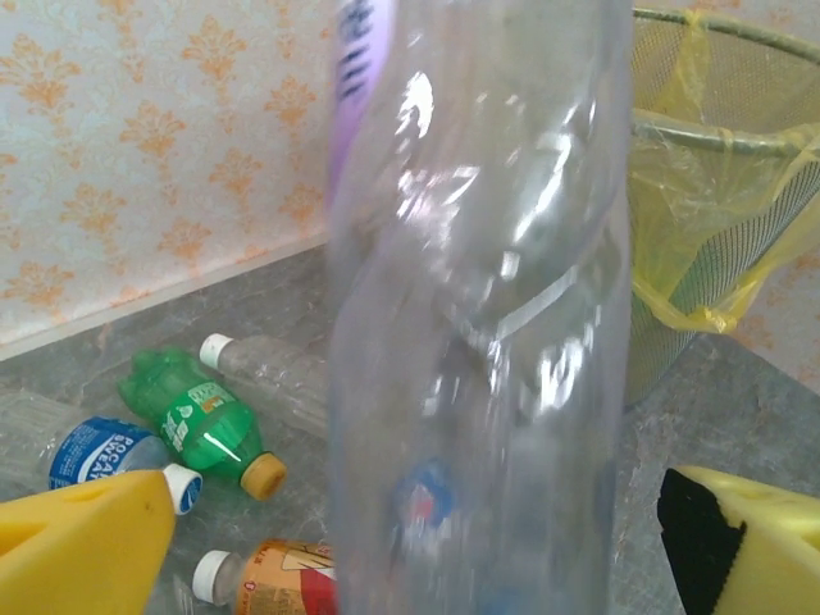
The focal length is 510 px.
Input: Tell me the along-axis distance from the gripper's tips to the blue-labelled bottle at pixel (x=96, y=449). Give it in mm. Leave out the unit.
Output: 191
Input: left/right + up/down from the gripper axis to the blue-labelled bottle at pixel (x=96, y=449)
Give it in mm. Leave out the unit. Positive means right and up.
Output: -212, -161
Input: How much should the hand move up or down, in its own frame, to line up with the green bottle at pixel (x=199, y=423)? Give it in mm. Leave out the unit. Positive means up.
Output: -163
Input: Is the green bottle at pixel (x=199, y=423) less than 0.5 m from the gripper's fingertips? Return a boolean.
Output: true
